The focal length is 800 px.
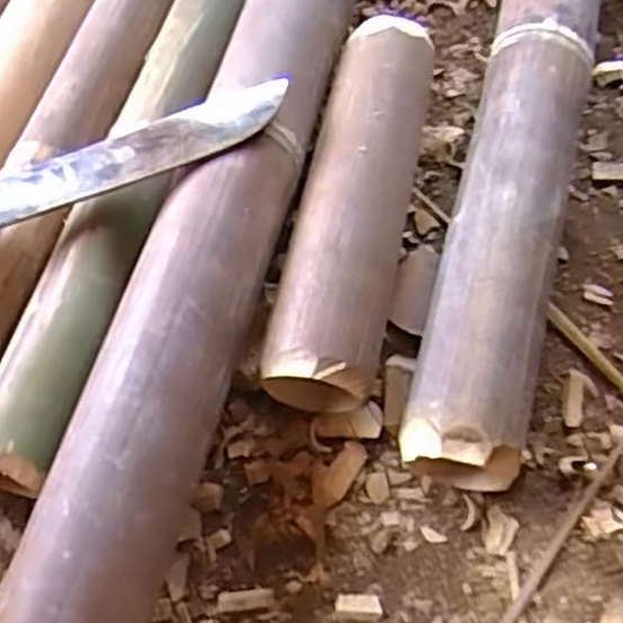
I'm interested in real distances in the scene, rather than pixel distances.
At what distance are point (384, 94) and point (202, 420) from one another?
0.230 metres

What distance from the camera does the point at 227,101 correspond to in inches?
18.91

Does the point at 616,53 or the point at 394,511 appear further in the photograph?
the point at 616,53

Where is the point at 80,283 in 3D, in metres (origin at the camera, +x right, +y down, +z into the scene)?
(-0.130, -0.016, 0.447)

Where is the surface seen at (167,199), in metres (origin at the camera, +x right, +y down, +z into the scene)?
(-0.082, -0.064, 0.454)

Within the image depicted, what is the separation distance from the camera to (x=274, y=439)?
1.561 feet

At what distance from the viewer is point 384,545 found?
0.449 m

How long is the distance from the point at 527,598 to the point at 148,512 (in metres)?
0.208

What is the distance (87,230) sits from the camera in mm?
464

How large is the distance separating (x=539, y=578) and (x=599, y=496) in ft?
0.190

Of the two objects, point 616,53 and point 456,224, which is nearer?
point 456,224

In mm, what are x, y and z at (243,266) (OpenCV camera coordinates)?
(-37, -25, 440)

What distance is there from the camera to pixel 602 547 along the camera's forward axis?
43.9 centimetres

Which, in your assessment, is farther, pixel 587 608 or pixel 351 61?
pixel 351 61

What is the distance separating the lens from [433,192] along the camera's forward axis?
539mm

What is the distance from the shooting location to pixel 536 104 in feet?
1.596

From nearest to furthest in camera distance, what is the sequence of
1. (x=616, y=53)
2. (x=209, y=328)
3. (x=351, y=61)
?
1. (x=209, y=328)
2. (x=351, y=61)
3. (x=616, y=53)

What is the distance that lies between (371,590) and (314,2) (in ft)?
1.184

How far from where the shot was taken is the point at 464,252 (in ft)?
1.494

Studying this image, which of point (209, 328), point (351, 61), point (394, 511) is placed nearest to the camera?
point (209, 328)

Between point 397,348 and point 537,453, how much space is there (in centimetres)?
10.1

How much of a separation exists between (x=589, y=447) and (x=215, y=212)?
25.3 centimetres

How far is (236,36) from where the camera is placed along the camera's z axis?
52.0cm
